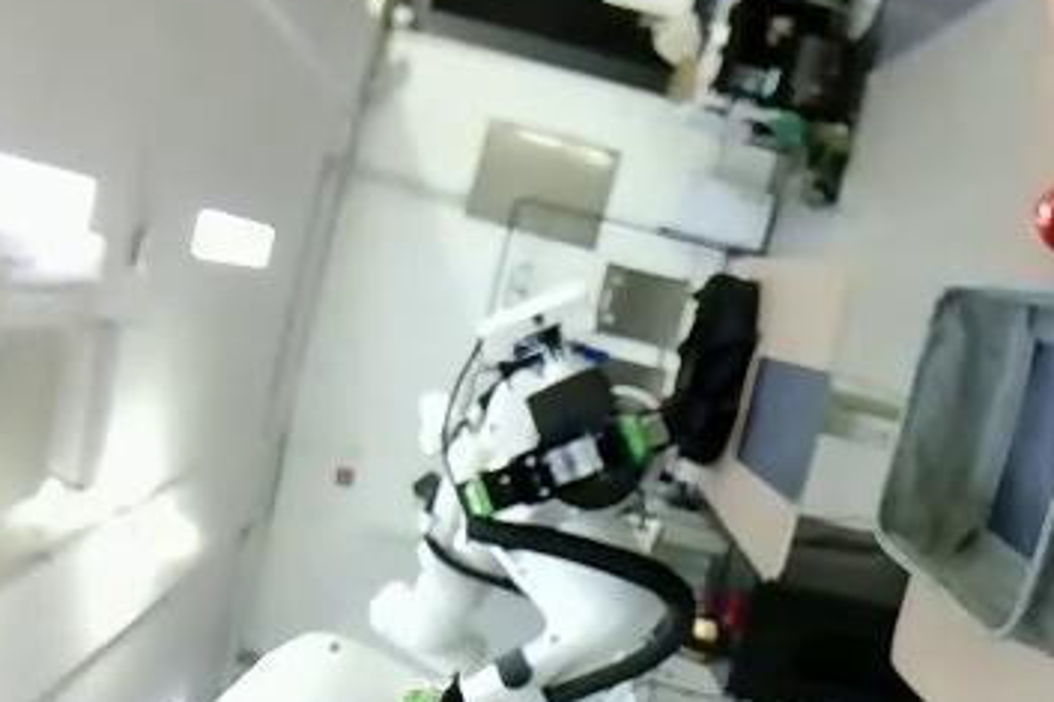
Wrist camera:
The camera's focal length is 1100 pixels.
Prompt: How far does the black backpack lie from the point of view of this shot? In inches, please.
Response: Its depth is about 97.6 inches.

